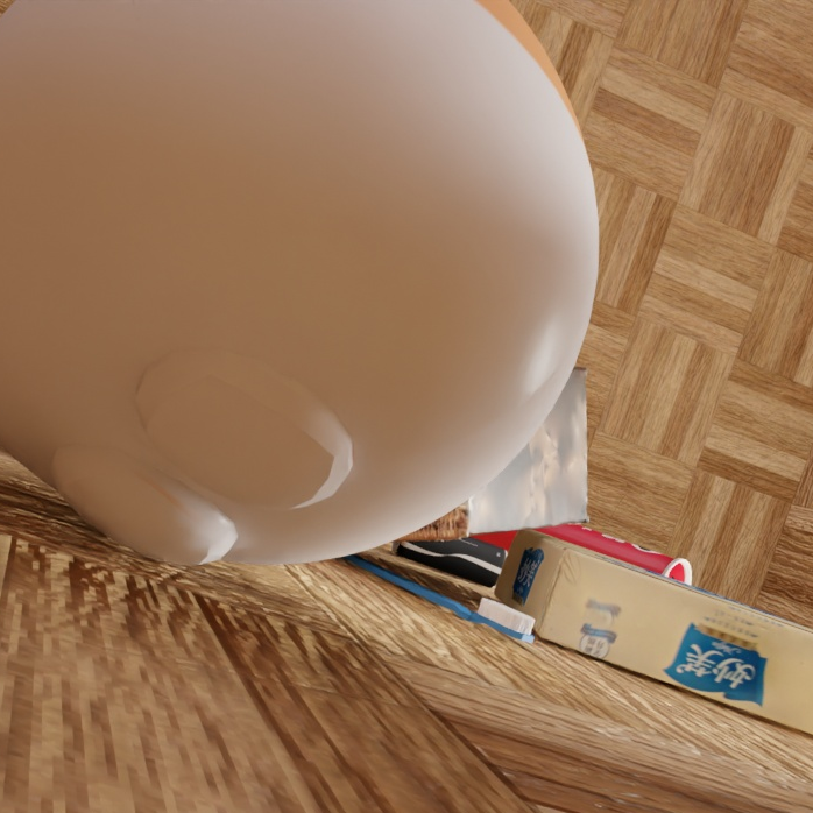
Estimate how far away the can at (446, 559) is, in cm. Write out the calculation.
Edges: (399, 542), (498, 577)
Physical span ≈ 7.8 cm
Apparent span = √((498 − 399)² + (577 − 542)²) = 105 px
Focal length ≈ 1070 px
Depth = focal length × physical span ÷ apparent span = 1070 × 7.8 ÷ 105 = 79.5 cm
